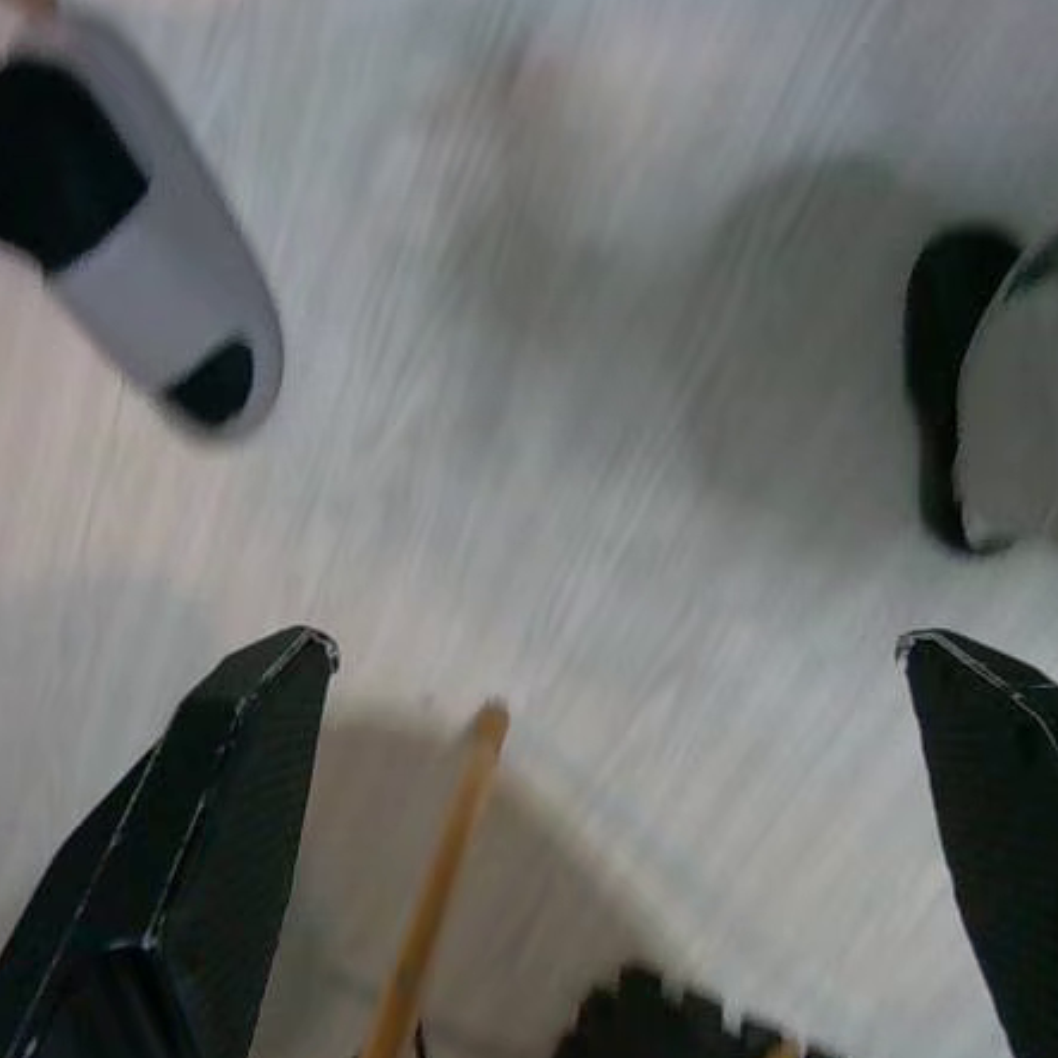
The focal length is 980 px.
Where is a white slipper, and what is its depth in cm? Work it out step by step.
Pixel: (170, 294)
Edges: (67, 265), (216, 188)
Size in the image = sqrt((216 - 67)**2 + (265 - 188)**2) = 168 px
True size ~ 10.1 cm
Distance from the camera = focal length * true size / size in the image = 980 * 10.1 / 168 = 58.9 cm
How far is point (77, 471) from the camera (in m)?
0.697
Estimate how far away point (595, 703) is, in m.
0.685
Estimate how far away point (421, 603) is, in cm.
68.0
